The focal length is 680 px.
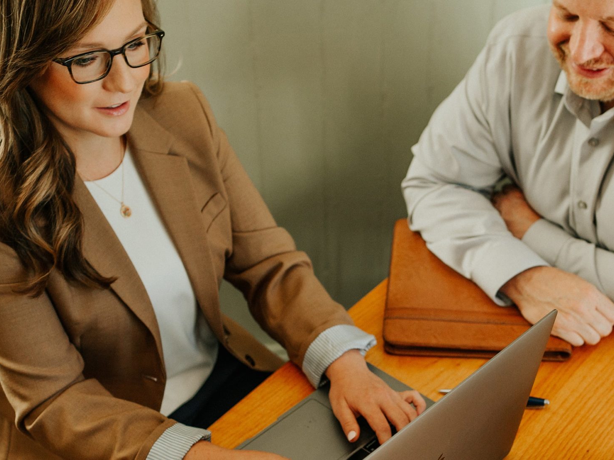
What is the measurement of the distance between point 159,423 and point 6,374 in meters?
0.23

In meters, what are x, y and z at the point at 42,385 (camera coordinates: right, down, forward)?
(-0.39, 0.23, 1.06)

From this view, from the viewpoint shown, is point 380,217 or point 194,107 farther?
point 380,217

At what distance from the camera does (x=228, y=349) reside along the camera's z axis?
139 centimetres

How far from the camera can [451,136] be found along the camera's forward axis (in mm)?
1440

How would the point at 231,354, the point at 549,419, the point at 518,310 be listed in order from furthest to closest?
the point at 231,354, the point at 518,310, the point at 549,419

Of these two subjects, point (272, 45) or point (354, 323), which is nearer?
point (354, 323)

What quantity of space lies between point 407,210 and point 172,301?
73cm

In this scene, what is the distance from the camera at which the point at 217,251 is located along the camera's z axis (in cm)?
131

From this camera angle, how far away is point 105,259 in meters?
1.14

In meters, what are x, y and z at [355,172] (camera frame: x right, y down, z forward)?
(0.14, -0.16, 1.92)

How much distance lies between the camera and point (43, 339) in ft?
3.50

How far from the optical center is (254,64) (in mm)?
1685

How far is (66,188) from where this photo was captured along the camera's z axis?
1.10 meters

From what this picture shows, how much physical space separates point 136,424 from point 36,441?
7.7 inches

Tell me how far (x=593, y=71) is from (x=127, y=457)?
0.99 meters

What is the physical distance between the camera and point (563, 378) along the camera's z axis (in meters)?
1.03

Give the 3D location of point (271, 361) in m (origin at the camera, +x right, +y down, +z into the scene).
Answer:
(-0.07, 0.28, 1.44)

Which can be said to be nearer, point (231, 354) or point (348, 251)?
point (231, 354)

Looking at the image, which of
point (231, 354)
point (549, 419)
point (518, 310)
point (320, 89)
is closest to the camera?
point (549, 419)

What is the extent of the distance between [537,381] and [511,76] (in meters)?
0.65

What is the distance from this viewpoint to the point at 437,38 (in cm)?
170

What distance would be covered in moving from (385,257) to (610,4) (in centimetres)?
114
